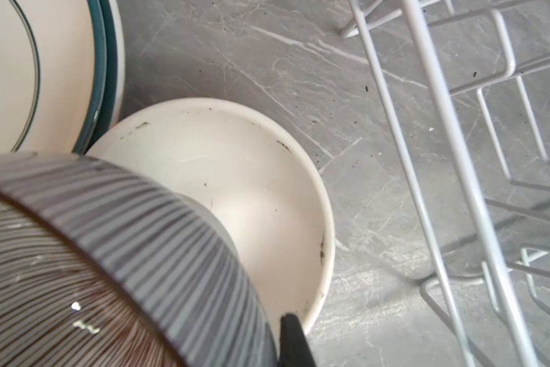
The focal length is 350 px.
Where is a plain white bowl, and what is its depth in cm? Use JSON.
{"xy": [239, 196], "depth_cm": 18.1}
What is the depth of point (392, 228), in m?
0.212
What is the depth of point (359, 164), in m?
0.210
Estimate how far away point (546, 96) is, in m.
0.222
